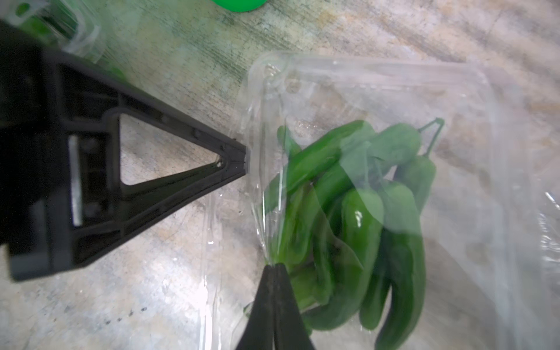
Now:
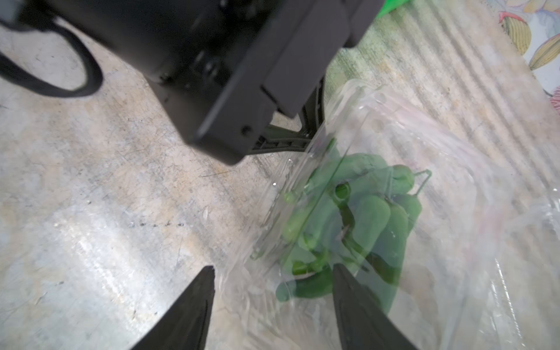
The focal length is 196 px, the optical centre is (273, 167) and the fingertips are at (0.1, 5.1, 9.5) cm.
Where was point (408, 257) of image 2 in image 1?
[432, 245]
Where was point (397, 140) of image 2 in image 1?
[371, 100]
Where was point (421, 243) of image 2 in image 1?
[447, 218]
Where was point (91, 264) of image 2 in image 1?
out of view
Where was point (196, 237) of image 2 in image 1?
[162, 317]
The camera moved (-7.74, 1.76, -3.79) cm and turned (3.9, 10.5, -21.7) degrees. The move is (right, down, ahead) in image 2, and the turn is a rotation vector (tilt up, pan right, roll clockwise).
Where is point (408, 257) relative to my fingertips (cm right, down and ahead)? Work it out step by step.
Match in image 1: (432, 245)
Lens distortion: small
Corrected for the turn = (432, 245) rotated by (-3.9, -10.5, 21.7) degrees = (347, 295)
Shift in x = 347 − 408 = -61 px
Pixels from centre = 347 − 273 = 74 px
Depth = (focal length × move right − pixels from centre × move ahead) / shift = (196 × (-7.74) − 74 × (-3.79)) / (-61) = (-1517.04 − (-280.46)) / (-61) = -1236.58 / (-61) = 20.3 cm
Right of the camera ≈ 14.1 cm
Down from the camera ≈ 8.7 cm
Offset = (right, down, depth) − fingertips = (14.1, 8.7, 20.3) − (0.1, 5.1, 9.5) = (14.0, 3.6, 10.8) cm
Between the fingers? no
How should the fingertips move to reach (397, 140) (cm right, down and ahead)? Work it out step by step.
Match in image 1: (371, 100)
Lens distortion: small
Corrected for the turn = (371, 100) rotated by (-3.9, -10.5, 21.7) degrees = (343, 149)
Shift in x = 343 − 397 = -54 px
Pixels from centre = 343 − 273 = 70 px
Depth = (focal length × move right − pixels from centre × move ahead) / shift = (196 × (-7.74) − 70 × (-3.79)) / (-54) = (-1517.04 − (-265.3)) / (-54) = -1251.74 / (-54) = 23.2 cm
Right of the camera ≈ 14.7 cm
Down from the camera ≈ -3.0 cm
Offset = (right, down, depth) − fingertips = (14.7, -3.0, 23.2) − (0.1, 5.1, 9.5) = (14.6, -8.1, 13.7) cm
Between the fingers? no
